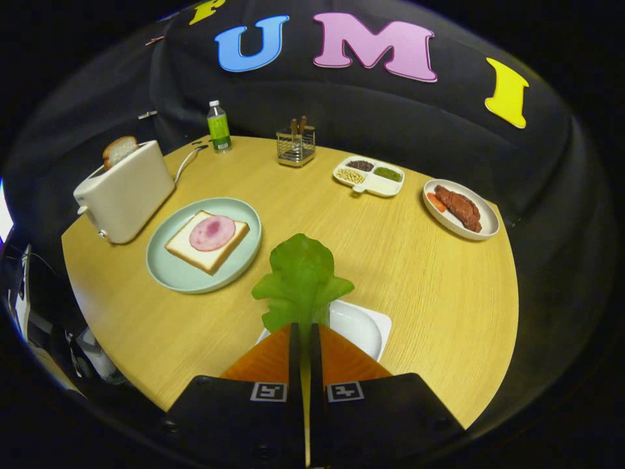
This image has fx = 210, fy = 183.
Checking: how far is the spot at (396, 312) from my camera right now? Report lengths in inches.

9.7

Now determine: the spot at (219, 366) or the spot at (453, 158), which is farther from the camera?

spot at (453, 158)

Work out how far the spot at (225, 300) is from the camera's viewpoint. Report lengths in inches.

10.0

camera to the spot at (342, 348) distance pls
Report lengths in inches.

4.2

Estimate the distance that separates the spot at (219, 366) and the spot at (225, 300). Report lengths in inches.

4.0

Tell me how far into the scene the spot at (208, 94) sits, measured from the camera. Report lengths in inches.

25.1

